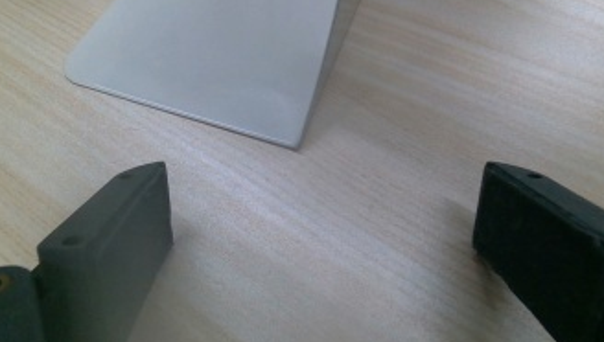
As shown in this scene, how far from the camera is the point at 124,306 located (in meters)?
0.066

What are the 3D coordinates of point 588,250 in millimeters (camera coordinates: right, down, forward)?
(44, 12, 63)

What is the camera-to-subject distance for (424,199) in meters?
0.111

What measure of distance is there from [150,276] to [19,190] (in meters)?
0.060

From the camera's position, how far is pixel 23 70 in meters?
0.129

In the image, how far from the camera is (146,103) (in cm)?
12.4

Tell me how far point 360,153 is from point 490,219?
0.042 metres

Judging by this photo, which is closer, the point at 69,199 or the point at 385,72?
the point at 69,199

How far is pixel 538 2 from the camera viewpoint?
5.87 inches

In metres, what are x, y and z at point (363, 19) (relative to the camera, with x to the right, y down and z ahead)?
(0.022, -0.055, 0.143)

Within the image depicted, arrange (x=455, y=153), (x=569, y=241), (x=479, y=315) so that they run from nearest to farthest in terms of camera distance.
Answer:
(x=569, y=241)
(x=479, y=315)
(x=455, y=153)

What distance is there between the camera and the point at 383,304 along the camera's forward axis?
3.87 inches

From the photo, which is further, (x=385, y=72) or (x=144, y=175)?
(x=385, y=72)

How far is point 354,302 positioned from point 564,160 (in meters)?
0.075

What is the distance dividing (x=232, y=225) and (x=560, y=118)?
104 millimetres

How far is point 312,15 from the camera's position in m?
0.143

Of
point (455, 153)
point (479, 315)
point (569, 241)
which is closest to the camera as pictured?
point (569, 241)

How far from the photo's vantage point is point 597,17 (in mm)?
146

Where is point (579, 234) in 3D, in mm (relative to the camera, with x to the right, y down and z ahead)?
(44, 10, 65)

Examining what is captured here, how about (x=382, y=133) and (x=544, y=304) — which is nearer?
(x=544, y=304)

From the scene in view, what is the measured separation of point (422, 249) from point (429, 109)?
4.5 cm

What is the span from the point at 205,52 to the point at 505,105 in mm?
98

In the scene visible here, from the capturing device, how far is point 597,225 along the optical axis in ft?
0.212
